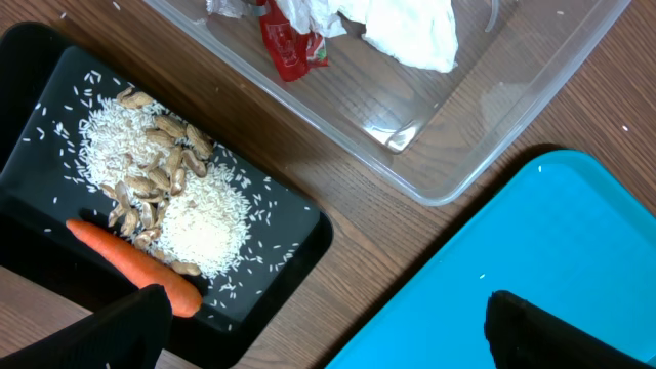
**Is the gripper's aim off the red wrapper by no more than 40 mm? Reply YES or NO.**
NO

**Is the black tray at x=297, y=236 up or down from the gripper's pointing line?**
down

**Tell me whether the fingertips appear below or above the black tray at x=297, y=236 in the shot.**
below

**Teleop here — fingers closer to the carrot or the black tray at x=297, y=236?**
the black tray

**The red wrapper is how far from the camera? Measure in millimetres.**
approx. 234 mm

